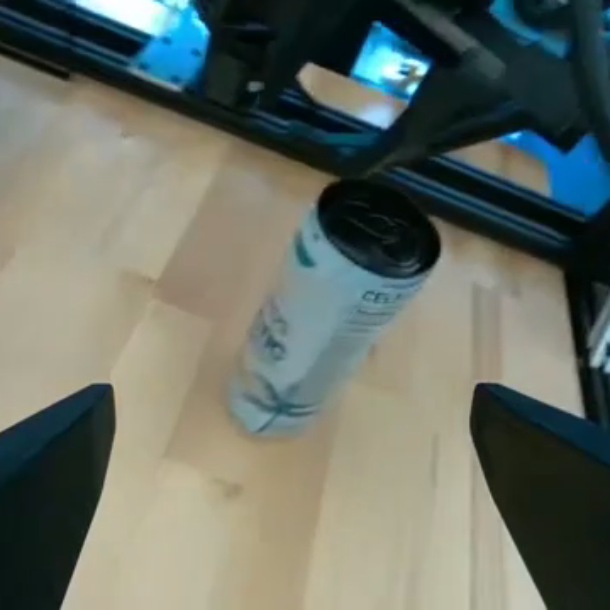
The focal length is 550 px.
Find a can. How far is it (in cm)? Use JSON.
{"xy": [361, 256], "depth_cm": 21.5}
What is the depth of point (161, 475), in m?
0.300
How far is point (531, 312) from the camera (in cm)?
45.9
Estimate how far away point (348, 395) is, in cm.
36.1
